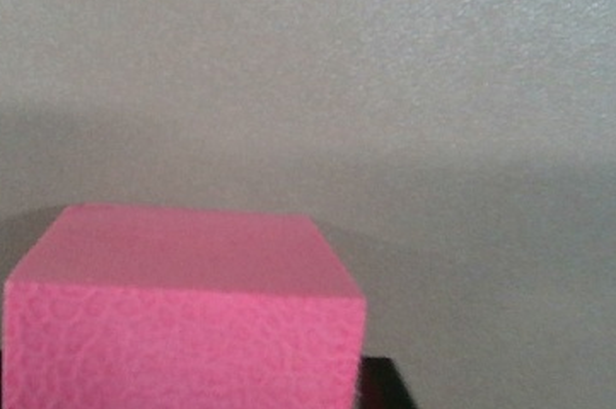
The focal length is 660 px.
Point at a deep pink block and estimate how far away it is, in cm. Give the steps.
Location: (183, 343)
Edge pixels: (4, 376), (355, 376)
Apparent size = 355 − 4 = 351 px
Actual size ≈ 5.8 cm
Distance = focal length × actual size / apparent size = 660 × 5.8 / 351 = 10.9 cm
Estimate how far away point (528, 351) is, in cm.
17.3
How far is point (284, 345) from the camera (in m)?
0.108
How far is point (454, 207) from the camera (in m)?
0.168
